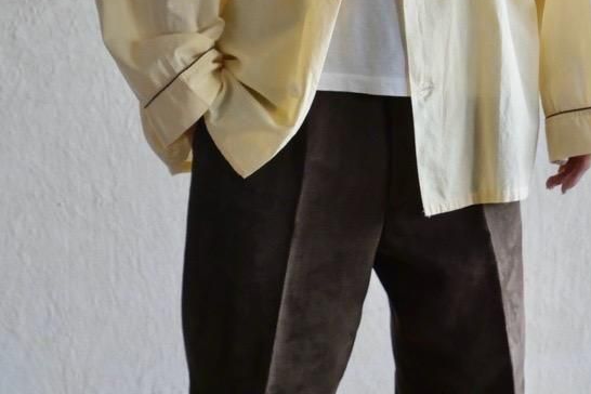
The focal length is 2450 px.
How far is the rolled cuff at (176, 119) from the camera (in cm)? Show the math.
Edge pixels: (215, 49), (168, 169)
True span ≈ 14.0 cm
Apparent span = √((215 - 168)² + (169 - 49)²) = 129 px
Distance = focal length · true span / apparent span = 2450 · 14.0 / 129 = 265.9 cm
